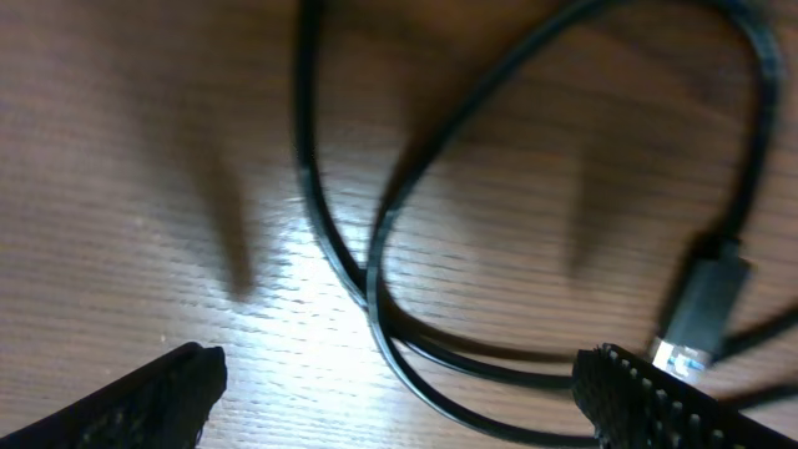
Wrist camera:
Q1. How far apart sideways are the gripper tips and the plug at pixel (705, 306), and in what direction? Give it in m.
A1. 0.085 meters to the right

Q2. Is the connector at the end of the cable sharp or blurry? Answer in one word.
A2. Blurry

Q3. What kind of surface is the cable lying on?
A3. A brown wooden surface

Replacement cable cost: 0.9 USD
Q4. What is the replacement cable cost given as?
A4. The replacement cable cost is 0.9 USD.

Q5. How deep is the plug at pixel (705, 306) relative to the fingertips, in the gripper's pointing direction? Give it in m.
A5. around 0.020 meters

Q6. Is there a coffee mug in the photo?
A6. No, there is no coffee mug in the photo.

